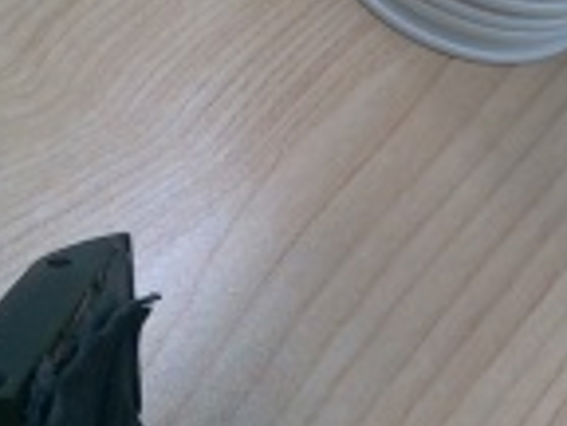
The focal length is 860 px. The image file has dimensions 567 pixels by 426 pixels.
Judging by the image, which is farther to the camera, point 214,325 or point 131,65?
point 131,65

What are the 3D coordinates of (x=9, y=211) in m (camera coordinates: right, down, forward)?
(-0.047, 0.000, 0.150)

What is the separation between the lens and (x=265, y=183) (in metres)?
0.16

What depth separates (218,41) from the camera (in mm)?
176

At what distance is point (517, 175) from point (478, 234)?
0.059 ft

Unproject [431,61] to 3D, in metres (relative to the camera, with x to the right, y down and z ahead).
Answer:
(0.032, -0.032, 0.185)

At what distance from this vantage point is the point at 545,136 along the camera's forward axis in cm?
18.2

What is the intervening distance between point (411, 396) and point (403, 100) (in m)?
0.06

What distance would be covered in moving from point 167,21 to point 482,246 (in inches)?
3.03

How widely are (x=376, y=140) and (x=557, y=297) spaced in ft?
0.15

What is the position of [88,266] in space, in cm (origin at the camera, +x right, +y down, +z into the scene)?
(-2.1, 0.6, 9.3)

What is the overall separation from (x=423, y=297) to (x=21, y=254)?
7.2 cm

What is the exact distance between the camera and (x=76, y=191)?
154 millimetres

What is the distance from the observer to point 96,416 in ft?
0.28

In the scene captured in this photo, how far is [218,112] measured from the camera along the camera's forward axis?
168 mm

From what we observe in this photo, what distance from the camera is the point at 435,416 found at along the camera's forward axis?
5.81 inches

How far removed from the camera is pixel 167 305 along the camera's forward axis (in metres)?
0.15

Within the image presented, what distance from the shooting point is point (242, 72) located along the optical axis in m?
0.17

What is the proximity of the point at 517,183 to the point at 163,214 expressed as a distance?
72mm
